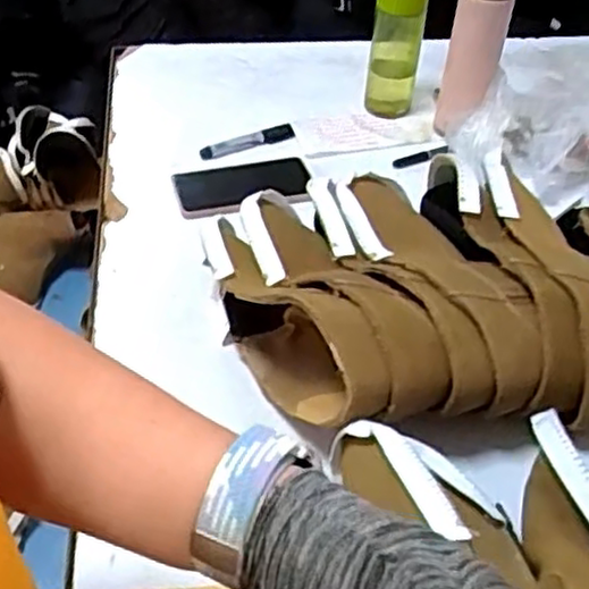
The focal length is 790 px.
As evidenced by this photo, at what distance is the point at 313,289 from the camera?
646 mm

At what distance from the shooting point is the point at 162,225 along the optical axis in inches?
34.87

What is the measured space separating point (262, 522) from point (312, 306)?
1.008 ft

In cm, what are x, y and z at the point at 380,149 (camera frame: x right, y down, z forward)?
(11.3, -19.2, 103.4)

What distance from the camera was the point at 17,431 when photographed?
343 millimetres

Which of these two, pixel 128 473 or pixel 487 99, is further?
pixel 487 99

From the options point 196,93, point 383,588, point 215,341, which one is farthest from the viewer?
point 196,93

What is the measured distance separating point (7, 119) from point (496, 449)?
1.632 metres

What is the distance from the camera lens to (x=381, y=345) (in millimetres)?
603

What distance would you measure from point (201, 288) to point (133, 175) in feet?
0.705

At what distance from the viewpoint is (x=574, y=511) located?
0.539m

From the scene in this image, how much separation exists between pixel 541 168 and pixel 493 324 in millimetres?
357

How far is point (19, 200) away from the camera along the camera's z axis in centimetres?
187.1

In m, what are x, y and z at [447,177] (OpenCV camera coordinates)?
(0.156, -0.120, 0.804)

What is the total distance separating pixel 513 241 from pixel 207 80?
609 millimetres

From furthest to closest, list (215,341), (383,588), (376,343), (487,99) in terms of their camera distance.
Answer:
(487,99)
(215,341)
(376,343)
(383,588)

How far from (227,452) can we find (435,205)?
552mm

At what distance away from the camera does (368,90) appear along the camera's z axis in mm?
1115

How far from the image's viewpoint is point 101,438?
33.8 centimetres

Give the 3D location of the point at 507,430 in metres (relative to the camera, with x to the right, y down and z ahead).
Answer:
(0.180, 0.114, 0.688)

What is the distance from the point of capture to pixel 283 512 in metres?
0.325

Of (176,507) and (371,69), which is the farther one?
(371,69)

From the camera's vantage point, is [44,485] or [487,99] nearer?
[44,485]
